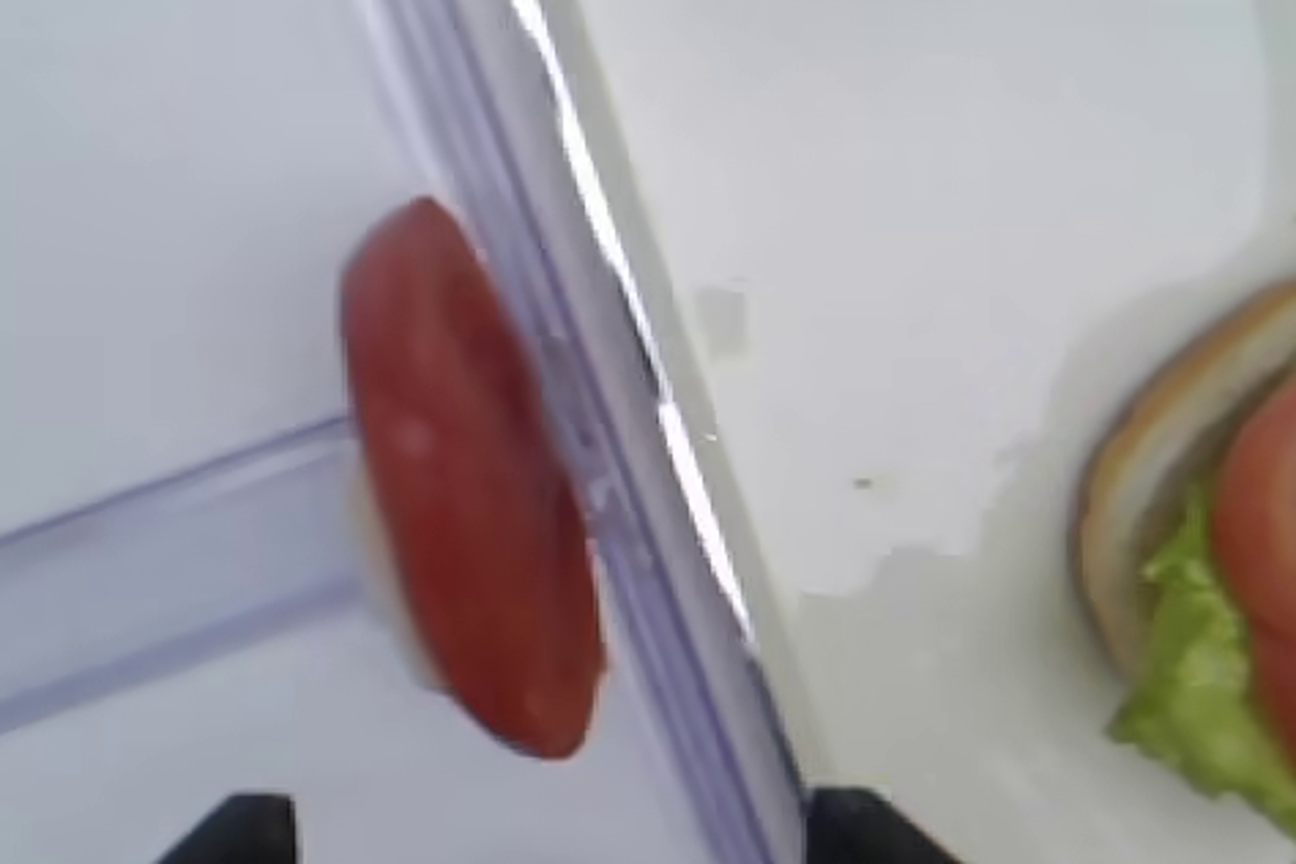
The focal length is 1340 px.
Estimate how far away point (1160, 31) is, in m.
0.221
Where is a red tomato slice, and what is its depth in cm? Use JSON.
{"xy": [471, 485], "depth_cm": 17.9}
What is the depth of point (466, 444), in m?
0.178
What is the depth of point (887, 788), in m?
0.268
